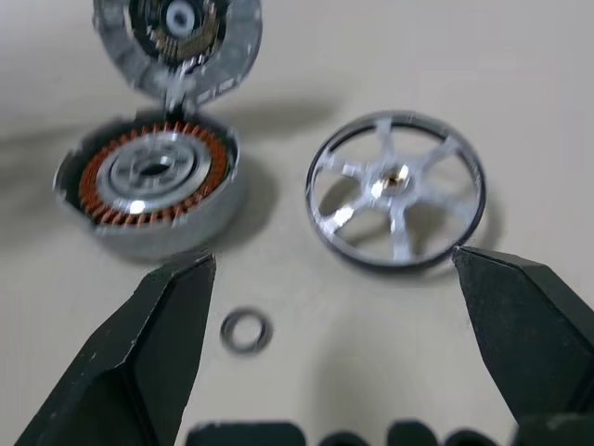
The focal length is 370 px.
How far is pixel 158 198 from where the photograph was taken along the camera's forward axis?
7.01 inches

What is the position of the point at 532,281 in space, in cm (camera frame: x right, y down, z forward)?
(4.8, 1.2, 7.2)

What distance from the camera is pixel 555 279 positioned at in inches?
2.88

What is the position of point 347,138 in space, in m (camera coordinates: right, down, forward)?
(0.030, -0.046, 0.198)

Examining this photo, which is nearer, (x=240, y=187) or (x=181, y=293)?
(x=181, y=293)

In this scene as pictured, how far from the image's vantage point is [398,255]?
0.17 metres

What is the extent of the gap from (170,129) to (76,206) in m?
0.07

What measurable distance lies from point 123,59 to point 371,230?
171mm

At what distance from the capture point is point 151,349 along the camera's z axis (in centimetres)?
6.2

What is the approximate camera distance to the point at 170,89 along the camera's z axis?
0.696 ft

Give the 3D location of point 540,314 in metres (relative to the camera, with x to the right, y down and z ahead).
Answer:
(0.047, 0.018, 0.069)

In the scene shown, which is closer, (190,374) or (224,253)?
(190,374)

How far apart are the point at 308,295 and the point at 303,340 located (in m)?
0.02

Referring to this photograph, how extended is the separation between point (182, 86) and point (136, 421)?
192mm

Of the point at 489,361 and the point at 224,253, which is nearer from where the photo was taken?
the point at 489,361

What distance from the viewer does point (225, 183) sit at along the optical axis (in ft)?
0.59

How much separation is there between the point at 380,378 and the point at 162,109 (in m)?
0.19

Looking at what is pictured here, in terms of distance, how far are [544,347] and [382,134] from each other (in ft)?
0.47

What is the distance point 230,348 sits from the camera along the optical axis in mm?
158

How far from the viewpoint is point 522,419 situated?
73mm

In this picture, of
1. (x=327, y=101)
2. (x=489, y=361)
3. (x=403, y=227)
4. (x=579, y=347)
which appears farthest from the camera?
(x=327, y=101)

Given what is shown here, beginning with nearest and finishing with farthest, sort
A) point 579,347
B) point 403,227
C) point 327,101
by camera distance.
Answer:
1. point 579,347
2. point 403,227
3. point 327,101

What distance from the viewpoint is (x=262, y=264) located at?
183 mm
